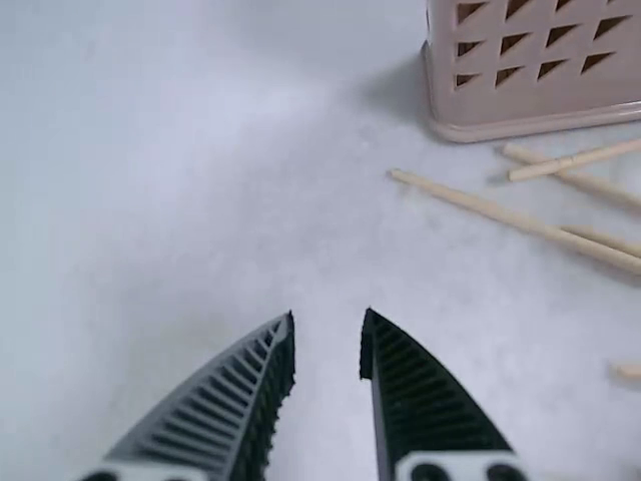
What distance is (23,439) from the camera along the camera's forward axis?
204 millimetres

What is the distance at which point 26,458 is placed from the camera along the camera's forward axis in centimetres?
20.0

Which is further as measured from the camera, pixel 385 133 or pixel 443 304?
pixel 385 133

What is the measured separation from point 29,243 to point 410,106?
21.1 cm

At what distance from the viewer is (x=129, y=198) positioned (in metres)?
0.24

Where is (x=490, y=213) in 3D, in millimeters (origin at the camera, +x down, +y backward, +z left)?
(-12, -188, -70)

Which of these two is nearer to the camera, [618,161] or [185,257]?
[618,161]

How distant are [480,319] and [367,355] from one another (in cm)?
7.4

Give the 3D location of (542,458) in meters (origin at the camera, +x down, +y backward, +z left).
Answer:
(0.074, -0.155, -0.075)

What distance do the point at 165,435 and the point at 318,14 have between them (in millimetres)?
233

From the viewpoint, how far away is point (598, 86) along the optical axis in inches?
6.75

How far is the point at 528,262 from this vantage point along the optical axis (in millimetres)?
178

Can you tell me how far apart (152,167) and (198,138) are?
0.095 ft

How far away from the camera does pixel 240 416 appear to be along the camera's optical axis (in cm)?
9.2

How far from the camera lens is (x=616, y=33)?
0.489 feet

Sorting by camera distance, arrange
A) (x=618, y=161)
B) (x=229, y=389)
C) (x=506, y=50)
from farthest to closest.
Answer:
(x=618, y=161)
(x=506, y=50)
(x=229, y=389)

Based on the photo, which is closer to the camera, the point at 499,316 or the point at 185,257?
the point at 499,316

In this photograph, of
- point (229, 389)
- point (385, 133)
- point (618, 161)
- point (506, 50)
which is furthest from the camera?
point (385, 133)

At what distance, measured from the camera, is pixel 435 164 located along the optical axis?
20.2cm

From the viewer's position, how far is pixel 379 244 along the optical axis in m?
0.20

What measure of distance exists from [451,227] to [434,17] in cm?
8.1

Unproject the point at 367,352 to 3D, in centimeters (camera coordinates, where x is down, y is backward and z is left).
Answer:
(2.9, -11.9, -1.2)

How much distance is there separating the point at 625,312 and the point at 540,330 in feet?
0.10
